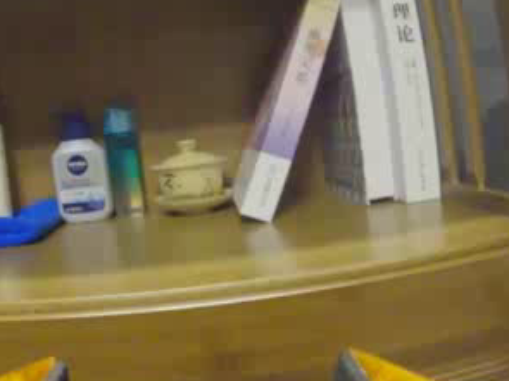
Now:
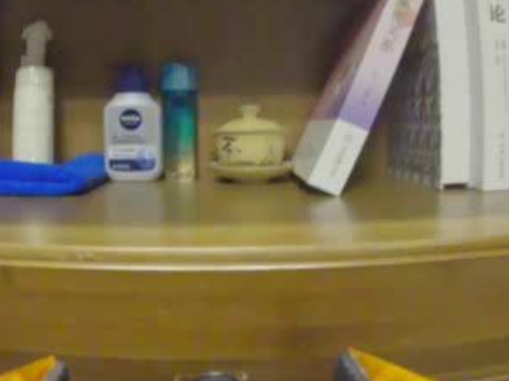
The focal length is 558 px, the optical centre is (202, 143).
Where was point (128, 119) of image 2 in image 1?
[75, 165]
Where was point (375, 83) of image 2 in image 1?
[293, 114]
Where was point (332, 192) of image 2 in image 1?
[264, 220]
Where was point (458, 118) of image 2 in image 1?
[377, 137]
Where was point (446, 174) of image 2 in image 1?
[371, 191]
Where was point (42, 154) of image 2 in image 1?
[0, 207]
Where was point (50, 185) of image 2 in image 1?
[11, 236]
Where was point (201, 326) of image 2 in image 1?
[148, 357]
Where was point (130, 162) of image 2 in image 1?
[81, 205]
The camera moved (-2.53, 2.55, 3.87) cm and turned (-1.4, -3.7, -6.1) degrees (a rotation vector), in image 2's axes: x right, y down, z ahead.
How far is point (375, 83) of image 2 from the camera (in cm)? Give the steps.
Same point in image 1: (293, 114)
Lens distortion: too large to triangulate
Depth: about 44.3 cm
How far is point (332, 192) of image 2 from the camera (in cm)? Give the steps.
Same point in image 1: (264, 220)
Lens distortion: too large to triangulate
Depth: about 44.7 cm
